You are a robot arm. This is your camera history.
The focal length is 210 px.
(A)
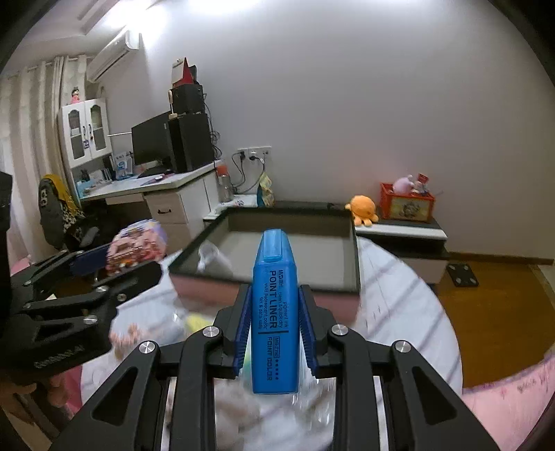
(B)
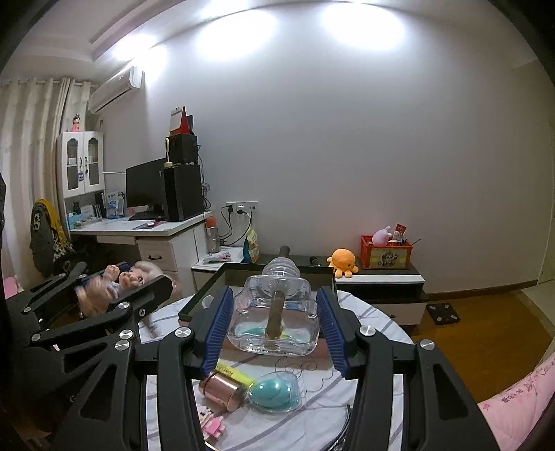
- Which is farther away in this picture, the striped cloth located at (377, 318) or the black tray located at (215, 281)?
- the black tray
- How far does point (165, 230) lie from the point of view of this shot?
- about 110.5 cm
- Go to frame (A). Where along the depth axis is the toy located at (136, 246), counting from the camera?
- about 13.3 cm
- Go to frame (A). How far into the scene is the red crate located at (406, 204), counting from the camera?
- about 105.4 cm
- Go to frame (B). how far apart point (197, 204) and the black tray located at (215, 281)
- about 109.7 cm
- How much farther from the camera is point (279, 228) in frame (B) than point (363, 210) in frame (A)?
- 45.0 cm
